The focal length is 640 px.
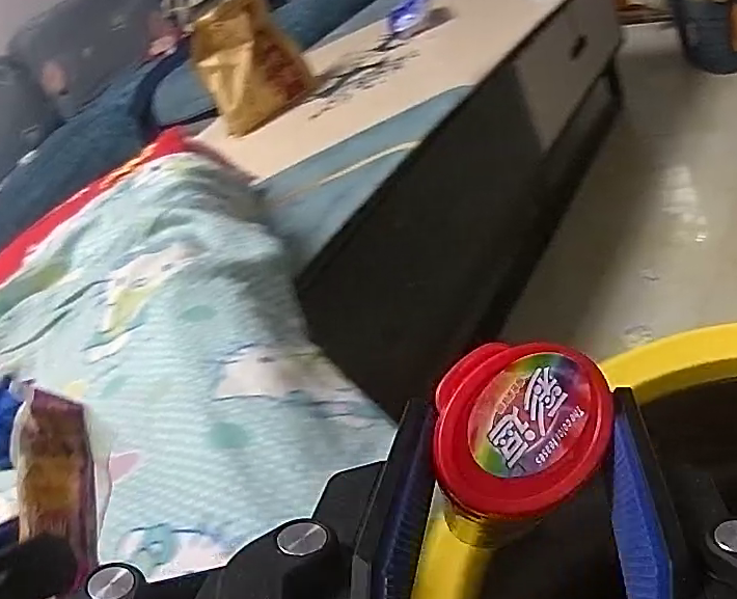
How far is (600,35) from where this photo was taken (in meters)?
1.317

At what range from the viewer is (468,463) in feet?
0.334

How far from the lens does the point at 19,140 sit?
8.181 feet

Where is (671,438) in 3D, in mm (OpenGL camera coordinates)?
(152, -74, -296)

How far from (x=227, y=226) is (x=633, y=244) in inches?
33.79

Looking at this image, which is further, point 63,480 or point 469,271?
point 469,271

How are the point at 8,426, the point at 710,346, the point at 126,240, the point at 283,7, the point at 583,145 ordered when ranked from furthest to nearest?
the point at 283,7
the point at 583,145
the point at 126,240
the point at 8,426
the point at 710,346

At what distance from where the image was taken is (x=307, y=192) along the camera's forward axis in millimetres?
833

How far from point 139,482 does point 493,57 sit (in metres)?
0.861

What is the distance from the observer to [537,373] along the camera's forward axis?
0.343 feet

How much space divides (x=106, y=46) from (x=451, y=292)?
259.2cm

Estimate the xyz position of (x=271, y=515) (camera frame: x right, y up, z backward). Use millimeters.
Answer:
(-43, -88, -253)

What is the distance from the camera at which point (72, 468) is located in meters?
0.171

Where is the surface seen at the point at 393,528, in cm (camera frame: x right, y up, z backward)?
(0.3, -3.2, -8.5)

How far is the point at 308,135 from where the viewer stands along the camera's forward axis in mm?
1003

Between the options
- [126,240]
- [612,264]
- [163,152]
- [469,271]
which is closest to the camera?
[126,240]

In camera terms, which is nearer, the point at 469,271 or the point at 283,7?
the point at 469,271

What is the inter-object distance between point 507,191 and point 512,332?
24.4 centimetres

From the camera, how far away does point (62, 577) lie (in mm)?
156

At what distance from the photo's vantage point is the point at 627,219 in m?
1.168

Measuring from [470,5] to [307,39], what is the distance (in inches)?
26.42

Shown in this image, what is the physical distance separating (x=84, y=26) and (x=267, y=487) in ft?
10.202

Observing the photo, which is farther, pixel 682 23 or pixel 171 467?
pixel 682 23
